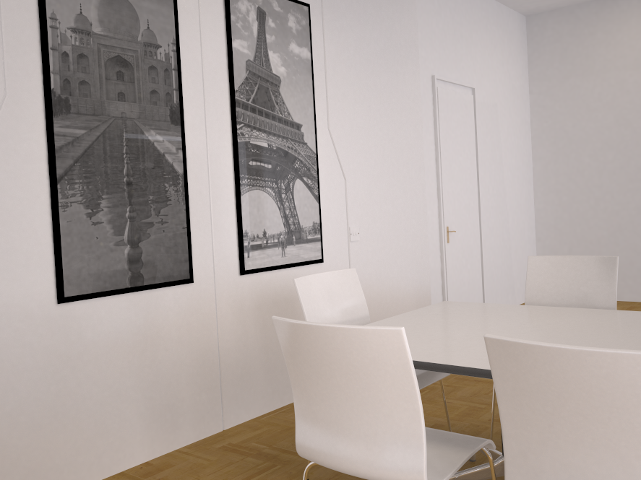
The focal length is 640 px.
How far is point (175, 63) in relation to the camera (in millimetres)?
3469

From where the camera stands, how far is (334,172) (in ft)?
15.0

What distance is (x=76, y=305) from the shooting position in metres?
3.04

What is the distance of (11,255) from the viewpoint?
2.81 m

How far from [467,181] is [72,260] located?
4433mm

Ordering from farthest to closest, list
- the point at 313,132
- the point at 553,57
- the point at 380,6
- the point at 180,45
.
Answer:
the point at 553,57
the point at 380,6
the point at 313,132
the point at 180,45

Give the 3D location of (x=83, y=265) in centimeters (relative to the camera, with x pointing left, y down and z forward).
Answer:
(112, 12, 305)

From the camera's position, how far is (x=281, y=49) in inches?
162

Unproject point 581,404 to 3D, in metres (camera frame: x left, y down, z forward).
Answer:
(-0.57, 0.36, 1.41)

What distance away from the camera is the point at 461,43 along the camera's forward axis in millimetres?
6474

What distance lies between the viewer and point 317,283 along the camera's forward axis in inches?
122

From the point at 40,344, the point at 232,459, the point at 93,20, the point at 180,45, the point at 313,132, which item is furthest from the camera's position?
the point at 313,132

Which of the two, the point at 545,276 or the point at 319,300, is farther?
the point at 545,276

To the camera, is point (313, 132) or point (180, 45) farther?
point (313, 132)

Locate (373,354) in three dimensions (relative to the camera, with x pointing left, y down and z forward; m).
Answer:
(-0.14, 0.31, 1.75)

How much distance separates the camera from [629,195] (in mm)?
7225

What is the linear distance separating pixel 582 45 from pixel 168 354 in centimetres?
628

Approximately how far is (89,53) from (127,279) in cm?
112

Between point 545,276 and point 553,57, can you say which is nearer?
point 545,276

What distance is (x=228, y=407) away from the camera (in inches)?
148

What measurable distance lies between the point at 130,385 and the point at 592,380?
2.48m

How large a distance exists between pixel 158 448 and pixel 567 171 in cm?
603

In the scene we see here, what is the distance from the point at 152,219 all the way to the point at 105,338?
2.10ft
